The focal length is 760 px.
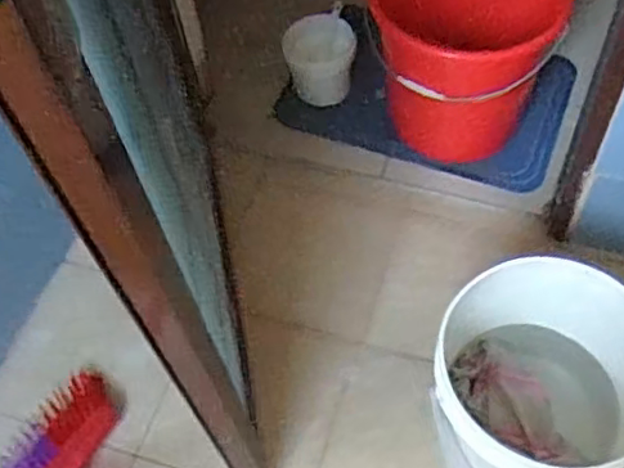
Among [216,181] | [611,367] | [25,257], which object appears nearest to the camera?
[611,367]

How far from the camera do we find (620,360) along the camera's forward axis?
3.518 feet

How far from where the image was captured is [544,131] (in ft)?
4.898

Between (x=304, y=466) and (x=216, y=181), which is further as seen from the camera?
(x=216, y=181)

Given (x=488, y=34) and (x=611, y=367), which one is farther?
(x=488, y=34)

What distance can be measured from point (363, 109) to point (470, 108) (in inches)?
8.71

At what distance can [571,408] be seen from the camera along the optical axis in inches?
46.17

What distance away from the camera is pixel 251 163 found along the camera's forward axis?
158.3cm

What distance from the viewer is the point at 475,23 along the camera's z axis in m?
1.283

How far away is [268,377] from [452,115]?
0.635m

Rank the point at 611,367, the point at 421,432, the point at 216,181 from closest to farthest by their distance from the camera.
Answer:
the point at 611,367 < the point at 421,432 < the point at 216,181

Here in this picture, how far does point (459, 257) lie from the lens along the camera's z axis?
1.430 metres

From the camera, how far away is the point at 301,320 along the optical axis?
1.426 meters

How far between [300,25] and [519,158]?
0.524m

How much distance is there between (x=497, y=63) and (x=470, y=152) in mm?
247

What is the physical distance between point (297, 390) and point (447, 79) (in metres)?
0.611

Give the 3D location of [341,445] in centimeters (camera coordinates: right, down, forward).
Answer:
(5.0, 35.5, 127.0)

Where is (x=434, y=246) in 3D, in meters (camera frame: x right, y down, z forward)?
(0.235, 0.023, 1.444)

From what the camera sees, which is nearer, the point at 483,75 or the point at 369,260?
the point at 483,75

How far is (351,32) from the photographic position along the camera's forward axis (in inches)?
61.62

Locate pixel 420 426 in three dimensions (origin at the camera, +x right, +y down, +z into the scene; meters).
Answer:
(0.181, 0.323, 1.261)

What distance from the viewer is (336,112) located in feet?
5.209

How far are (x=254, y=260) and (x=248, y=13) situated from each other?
50.6 cm
